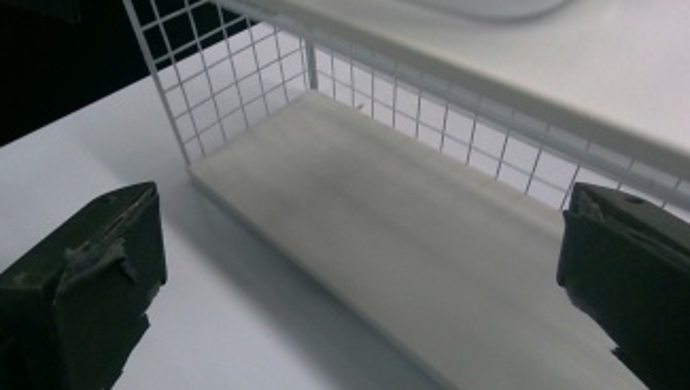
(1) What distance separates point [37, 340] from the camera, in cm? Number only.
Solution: 5.7
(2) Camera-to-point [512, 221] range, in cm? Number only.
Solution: 33.0
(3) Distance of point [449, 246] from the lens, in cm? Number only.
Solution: 31.9
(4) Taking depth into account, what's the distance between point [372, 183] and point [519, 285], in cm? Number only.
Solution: 12.9
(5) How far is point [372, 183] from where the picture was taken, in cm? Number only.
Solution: 36.5
